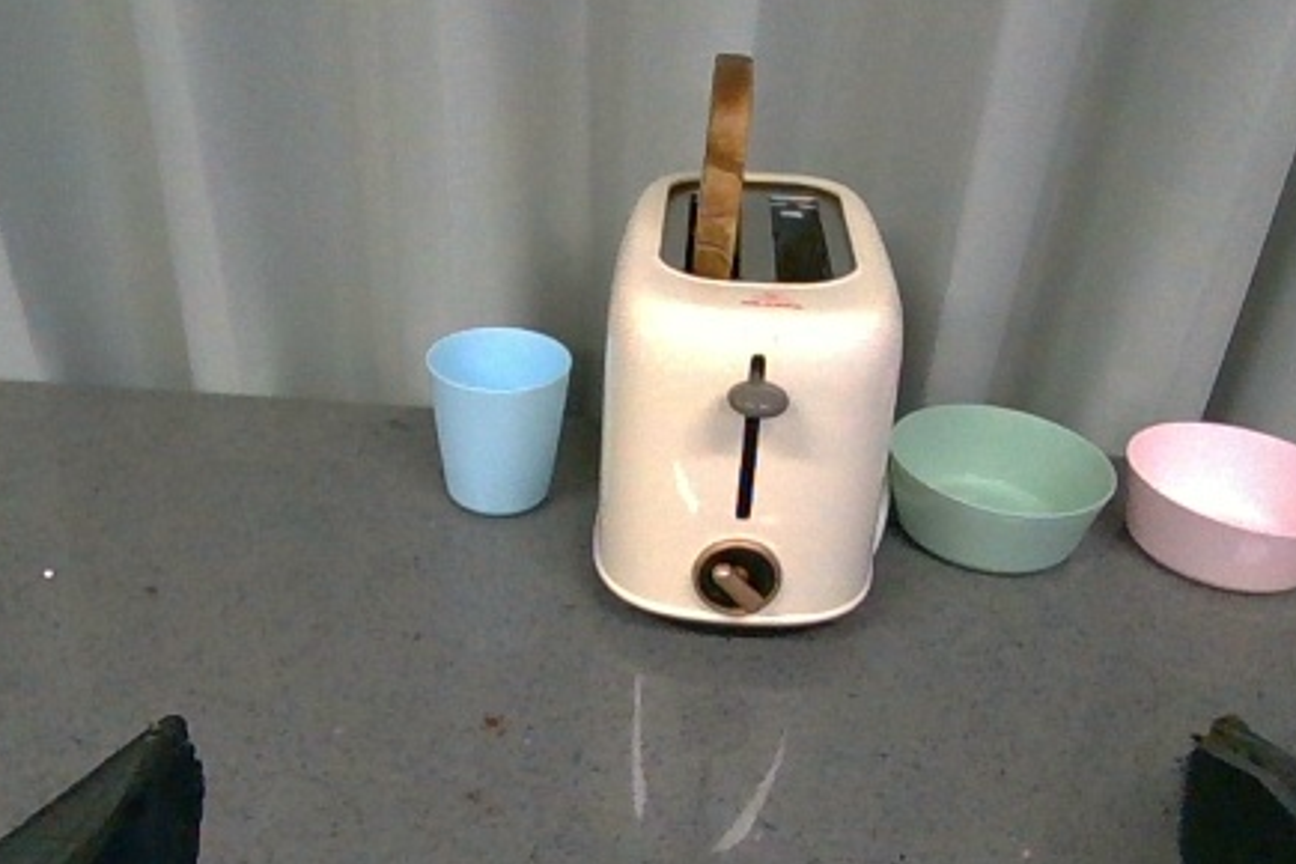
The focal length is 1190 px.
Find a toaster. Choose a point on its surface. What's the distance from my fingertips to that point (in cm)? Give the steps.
Where the fingertips would meet: pixel (684, 762), depth ≈ 10.2 cm
Toaster: pixel (749, 388), depth ≈ 47.8 cm
Ahead = object depth - fingertip depth = 47.8 - 10.2 = 37.6 cm
Right of the fingertips ≈ 5.9 cm
Down from the fingertips ≈ -7.1 cm
Distance = sqrt(ahead^2 + right^2 + down^2) = sqrt(37.6^2 + 5.9^2 + (-7.1)^2) = 38.7 cm
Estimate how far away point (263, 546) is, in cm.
63.1
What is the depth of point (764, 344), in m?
0.49
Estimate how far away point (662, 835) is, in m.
0.46
